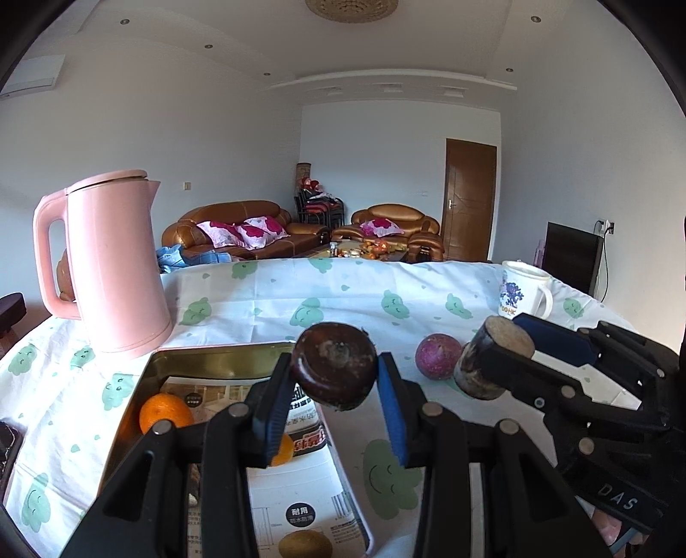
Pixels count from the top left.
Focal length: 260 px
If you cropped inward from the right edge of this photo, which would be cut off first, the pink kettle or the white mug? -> The white mug.
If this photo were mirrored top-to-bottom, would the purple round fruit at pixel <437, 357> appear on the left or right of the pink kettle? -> Right.
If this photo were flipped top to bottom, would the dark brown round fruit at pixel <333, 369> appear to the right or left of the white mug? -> Left.
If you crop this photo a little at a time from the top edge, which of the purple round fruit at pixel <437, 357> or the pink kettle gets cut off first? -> The pink kettle.
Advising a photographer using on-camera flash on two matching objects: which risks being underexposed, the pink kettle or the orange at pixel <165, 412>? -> The pink kettle.
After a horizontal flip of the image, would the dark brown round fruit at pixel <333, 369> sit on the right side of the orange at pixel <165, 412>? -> No.
